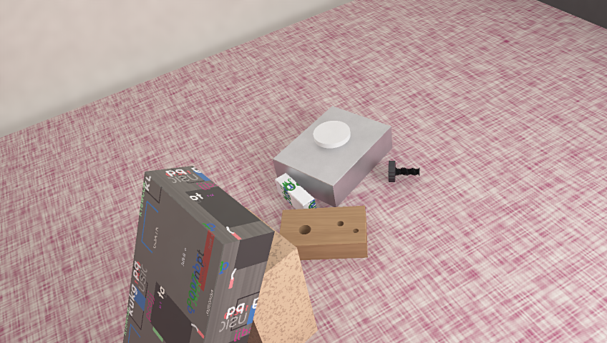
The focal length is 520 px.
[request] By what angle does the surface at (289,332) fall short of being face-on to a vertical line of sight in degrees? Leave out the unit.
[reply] 90
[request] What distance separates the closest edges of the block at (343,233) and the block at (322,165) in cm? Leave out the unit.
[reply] 2.0
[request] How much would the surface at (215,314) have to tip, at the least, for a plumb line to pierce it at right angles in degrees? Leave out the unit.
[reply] 90
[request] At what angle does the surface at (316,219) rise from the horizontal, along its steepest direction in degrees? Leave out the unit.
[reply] 0
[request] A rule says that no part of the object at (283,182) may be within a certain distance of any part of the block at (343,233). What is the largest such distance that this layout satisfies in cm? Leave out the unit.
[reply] 0.6
